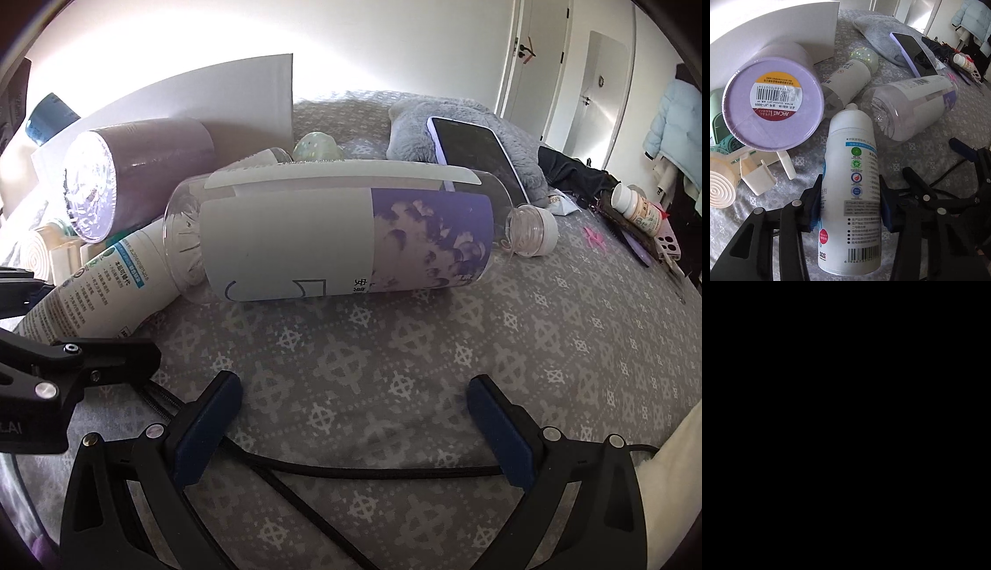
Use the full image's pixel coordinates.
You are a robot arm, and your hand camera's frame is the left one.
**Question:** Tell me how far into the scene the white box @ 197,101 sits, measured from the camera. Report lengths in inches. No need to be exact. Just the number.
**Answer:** 6

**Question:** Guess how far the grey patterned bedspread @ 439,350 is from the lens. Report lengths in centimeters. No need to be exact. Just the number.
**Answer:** 12

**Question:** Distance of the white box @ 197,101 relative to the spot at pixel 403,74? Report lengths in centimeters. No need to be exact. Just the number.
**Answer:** 140

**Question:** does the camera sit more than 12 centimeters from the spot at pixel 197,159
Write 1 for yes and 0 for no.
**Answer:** 1

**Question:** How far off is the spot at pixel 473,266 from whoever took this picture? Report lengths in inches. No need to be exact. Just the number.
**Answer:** 4

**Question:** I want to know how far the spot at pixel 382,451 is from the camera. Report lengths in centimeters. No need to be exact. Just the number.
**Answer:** 9

